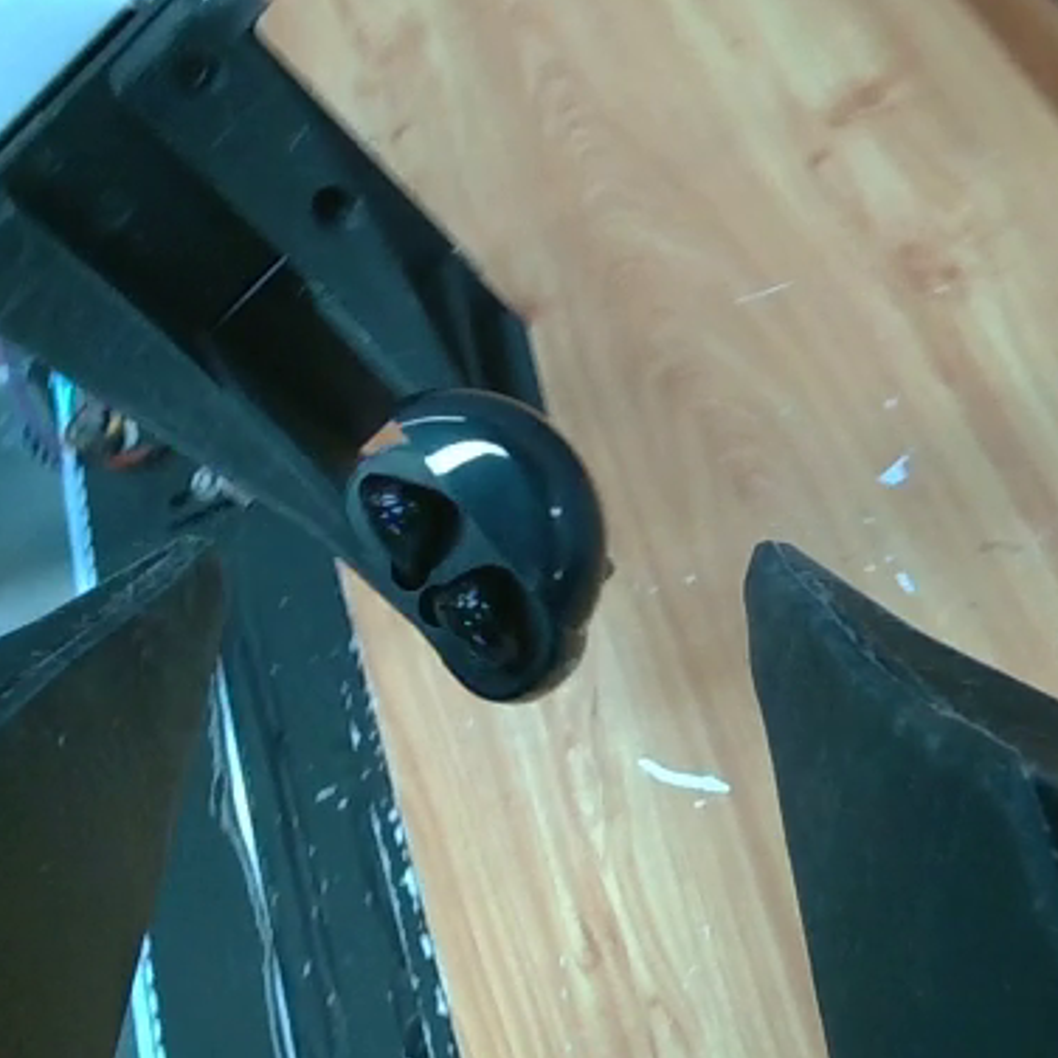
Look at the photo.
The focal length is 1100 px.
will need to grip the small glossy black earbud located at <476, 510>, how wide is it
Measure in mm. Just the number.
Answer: 44
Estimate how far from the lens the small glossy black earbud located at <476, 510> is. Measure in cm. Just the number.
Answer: 16.0
